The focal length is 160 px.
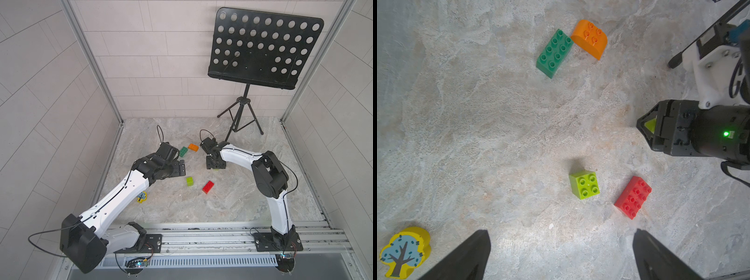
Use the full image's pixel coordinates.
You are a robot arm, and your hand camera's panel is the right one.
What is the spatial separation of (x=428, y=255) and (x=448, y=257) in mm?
211

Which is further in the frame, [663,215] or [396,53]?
[663,215]

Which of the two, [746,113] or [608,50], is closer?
[746,113]

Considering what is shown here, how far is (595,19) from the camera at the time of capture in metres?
0.29

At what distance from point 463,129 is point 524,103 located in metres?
0.09

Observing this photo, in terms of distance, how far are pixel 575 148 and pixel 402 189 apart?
24.4 cm

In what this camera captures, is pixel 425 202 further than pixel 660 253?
Yes

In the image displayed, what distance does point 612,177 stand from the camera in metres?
0.28

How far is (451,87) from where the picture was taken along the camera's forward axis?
0.736 ft

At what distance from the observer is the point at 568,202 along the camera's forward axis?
0.833 feet

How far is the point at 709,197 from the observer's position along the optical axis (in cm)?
32.2

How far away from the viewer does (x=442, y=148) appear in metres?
0.22

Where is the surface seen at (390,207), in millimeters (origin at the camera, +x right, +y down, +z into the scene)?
(-228, 82, 199)

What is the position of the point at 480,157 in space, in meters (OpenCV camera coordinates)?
(-0.123, 0.025, 0.229)

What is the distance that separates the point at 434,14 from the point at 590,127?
27.3 centimetres

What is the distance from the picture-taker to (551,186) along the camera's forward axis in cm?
25.0

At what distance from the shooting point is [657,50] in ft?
1.02
